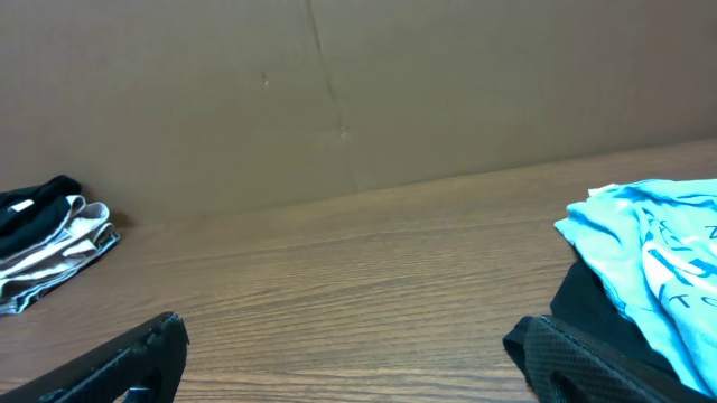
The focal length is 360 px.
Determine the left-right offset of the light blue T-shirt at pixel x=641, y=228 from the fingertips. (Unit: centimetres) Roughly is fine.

About 26 cm to the right, I think.

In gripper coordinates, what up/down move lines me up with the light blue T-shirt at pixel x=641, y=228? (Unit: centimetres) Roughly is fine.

It's 9 cm down.

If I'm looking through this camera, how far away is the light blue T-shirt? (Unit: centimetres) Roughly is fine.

Looks like 33 cm.

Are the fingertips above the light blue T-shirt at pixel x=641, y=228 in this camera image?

No.

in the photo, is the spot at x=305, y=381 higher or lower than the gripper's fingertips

The spot at x=305, y=381 is lower in the photo.

